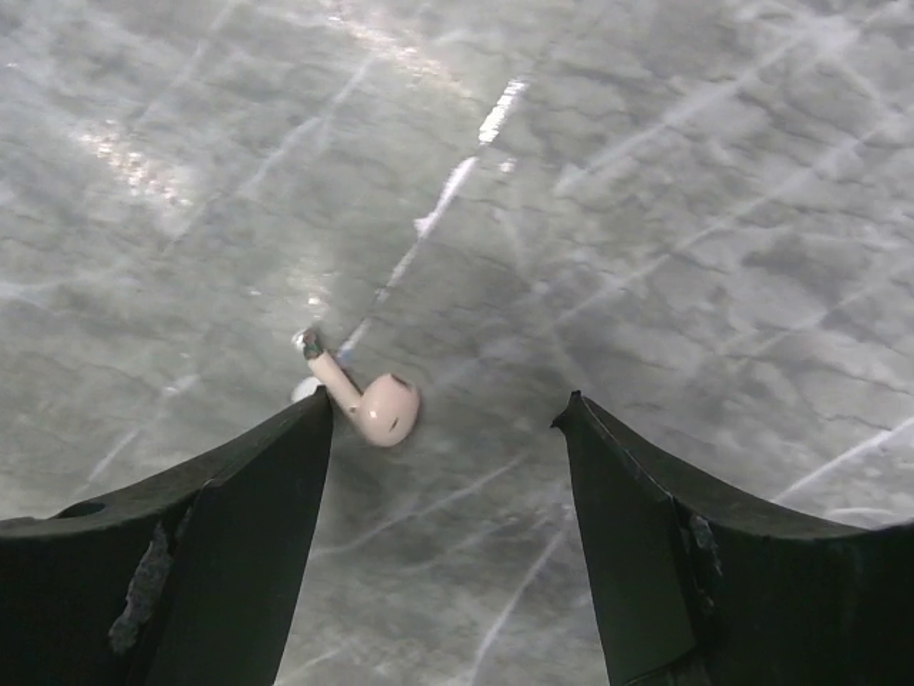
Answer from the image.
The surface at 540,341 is 0.0 cm above the work surface.
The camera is 14.4 cm above the work surface.
